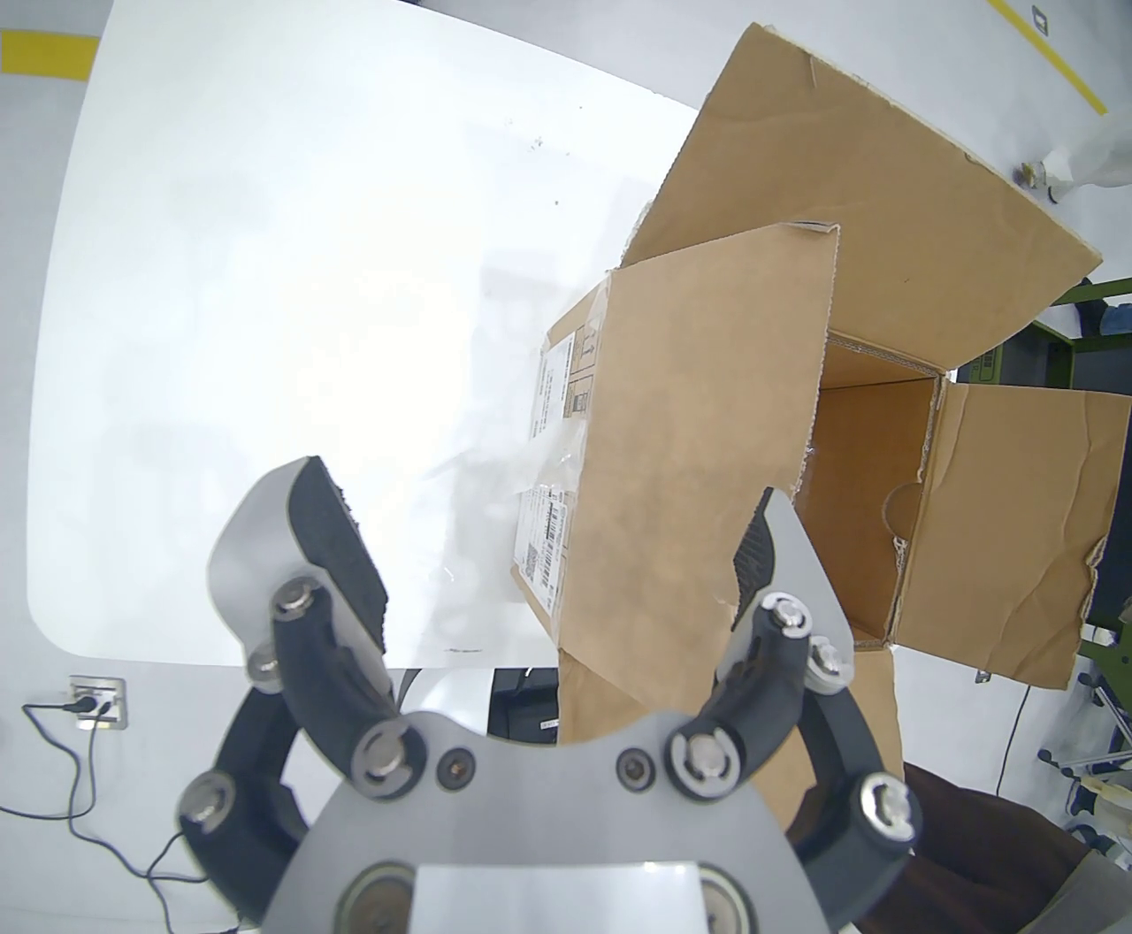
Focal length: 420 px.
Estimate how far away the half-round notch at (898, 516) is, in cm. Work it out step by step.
Actual size ≈ 4.8 cm
Edge pixels: (895, 537), (905, 482)
Size in pixels = √((905 − 895)² + (537 − 482)²) = 56 px
Depth = focal length × actual size ÷ size in pixels = 420 × 4.8 ÷ 56 = 36.0 cm
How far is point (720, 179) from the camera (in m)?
0.201
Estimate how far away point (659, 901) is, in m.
0.046
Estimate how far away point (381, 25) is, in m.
0.338
